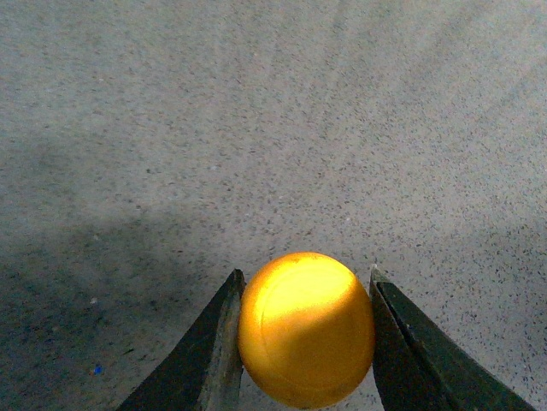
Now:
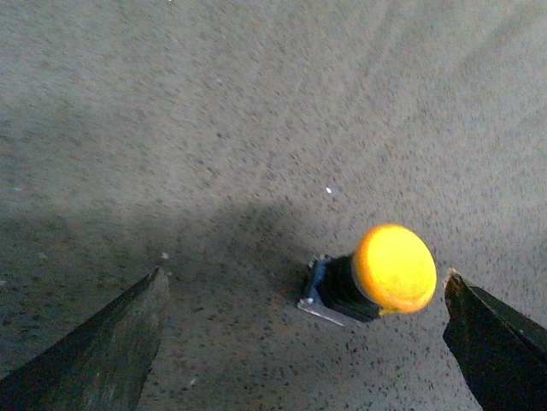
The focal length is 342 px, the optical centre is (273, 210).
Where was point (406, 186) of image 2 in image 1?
[344, 198]
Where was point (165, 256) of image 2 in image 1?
[94, 301]
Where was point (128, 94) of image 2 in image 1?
[55, 142]
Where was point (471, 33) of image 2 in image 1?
[411, 36]
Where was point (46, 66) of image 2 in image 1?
out of view
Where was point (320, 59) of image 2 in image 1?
[254, 81]
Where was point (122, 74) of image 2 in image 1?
[49, 123]
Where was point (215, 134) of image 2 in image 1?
[145, 170]
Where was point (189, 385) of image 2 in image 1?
out of view
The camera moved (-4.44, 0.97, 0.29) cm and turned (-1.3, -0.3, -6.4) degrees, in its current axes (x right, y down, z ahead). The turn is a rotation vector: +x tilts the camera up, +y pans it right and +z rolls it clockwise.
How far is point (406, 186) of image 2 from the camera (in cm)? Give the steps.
In image 1: (344, 198)
Lens distortion: small
Corrected for the turn = (344, 198) rotated by (1.3, 0.3, 6.4) degrees = (347, 198)
Parallax in x = 347 - 406 = -59 px
Pixels from centre = 347 - 273 = 74 px
Depth = (focal length · move right - pixels from centre · move ahead) / parallax = (342 · (-4.44) - 74 · 0.29) / (-59) = (-1518.48 - 21.46) / (-59) = -1539.94 / (-59) = 26.1 cm
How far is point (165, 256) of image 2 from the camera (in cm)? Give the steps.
In image 1: (94, 301)
Lens distortion: small
Corrected for the turn = (94, 301) rotated by (1.3, 0.3, 6.4) degrees = (89, 272)
Parallax in x = 89 - 165 = -76 px
Pixels from centre = 89 - 273 = -184 px
Depth = (focal length · move right - pixels from centre · move ahead) / parallax = (342 · (-4.44) - (-184) · 0.29) / (-76) = (-1518.48 - (-53.36)) / (-76) = -1465.12 / (-76) = 19.3 cm
